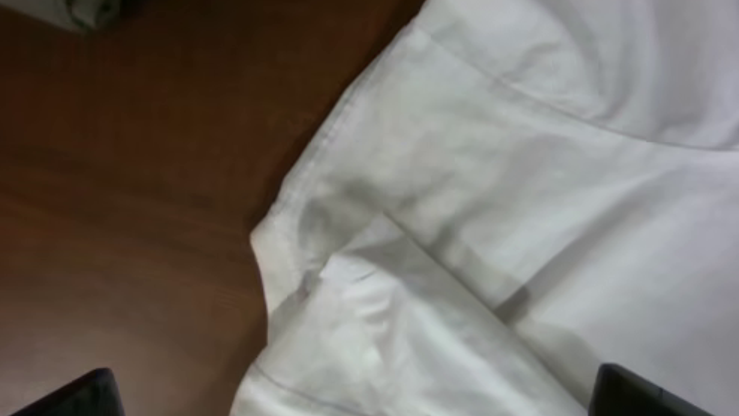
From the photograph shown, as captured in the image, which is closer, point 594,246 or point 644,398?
point 644,398

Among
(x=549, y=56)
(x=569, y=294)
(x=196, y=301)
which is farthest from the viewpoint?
(x=196, y=301)

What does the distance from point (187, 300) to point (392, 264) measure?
121mm

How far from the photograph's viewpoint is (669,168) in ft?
0.805

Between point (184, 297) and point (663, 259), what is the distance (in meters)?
0.256

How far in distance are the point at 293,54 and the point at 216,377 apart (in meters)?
0.186

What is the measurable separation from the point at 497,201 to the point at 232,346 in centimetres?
16.4

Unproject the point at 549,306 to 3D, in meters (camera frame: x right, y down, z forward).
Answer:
(0.093, 0.051, 0.251)

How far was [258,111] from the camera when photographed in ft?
0.899

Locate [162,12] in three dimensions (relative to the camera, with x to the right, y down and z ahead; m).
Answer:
(-0.122, -0.115, 0.285)

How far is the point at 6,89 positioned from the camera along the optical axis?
0.292 m

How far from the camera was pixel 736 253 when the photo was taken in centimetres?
24.3

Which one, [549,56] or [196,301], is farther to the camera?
[196,301]

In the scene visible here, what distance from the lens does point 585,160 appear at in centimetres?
24.5

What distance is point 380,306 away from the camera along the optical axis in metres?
0.234

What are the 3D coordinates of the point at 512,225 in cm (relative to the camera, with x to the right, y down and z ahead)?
(7.4, 0.9, 25.5)

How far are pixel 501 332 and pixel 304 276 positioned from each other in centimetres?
10.6

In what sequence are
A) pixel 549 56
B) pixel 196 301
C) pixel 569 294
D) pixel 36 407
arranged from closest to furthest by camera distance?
pixel 36 407 < pixel 549 56 < pixel 569 294 < pixel 196 301

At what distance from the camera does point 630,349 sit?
24.4 cm

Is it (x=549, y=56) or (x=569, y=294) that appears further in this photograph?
(x=569, y=294)

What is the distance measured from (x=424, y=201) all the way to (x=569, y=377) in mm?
117

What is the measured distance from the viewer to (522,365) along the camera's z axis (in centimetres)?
22.5

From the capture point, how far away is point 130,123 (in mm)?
282
